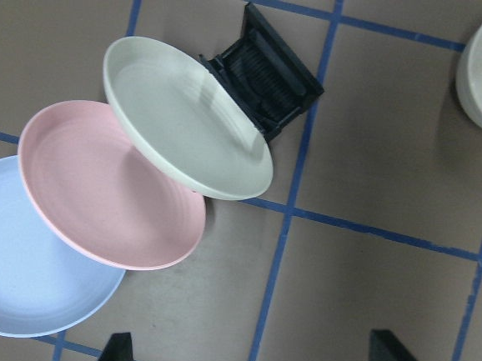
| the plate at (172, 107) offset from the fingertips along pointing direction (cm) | 26.5 |
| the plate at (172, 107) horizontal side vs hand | left |
